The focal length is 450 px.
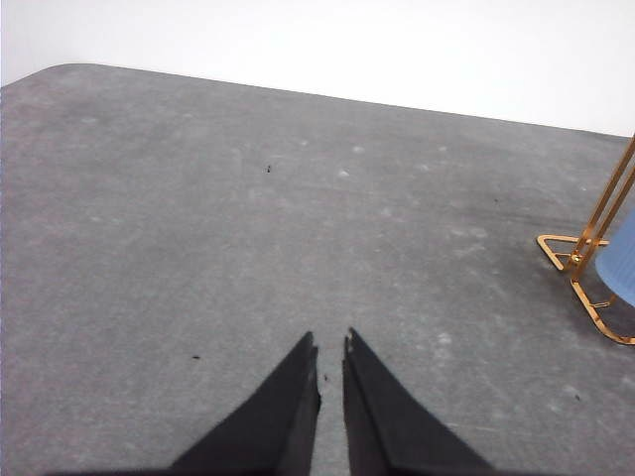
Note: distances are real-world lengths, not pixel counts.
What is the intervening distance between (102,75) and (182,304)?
509 millimetres

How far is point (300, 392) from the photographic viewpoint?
9.2cm

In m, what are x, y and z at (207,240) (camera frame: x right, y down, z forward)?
(-0.094, 0.002, 0.346)

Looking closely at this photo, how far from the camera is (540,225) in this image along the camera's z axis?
1.425 ft

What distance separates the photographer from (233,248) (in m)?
0.341

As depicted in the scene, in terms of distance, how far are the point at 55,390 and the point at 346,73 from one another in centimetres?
58.5

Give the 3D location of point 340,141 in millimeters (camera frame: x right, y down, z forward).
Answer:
(13, -119, 556)

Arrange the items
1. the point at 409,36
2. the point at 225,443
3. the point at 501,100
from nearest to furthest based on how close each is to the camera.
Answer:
the point at 225,443
the point at 409,36
the point at 501,100

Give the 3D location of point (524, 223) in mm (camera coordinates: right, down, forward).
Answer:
(186, -13, 435)

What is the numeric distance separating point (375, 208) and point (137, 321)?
233mm

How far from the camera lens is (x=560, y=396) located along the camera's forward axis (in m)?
0.263

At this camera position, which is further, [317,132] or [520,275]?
[317,132]

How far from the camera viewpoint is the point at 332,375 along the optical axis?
0.253 m

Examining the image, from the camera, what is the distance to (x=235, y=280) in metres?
0.311

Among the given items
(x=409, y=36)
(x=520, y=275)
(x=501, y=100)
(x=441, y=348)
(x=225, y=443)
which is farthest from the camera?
(x=501, y=100)

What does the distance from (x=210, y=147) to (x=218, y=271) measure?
217mm

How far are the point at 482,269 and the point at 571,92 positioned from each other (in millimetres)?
473

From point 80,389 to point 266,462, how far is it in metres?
0.198

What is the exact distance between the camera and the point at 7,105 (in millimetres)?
516

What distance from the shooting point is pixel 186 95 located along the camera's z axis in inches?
24.52

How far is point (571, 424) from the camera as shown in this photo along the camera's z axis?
0.809 feet

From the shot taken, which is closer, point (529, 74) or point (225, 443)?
point (225, 443)
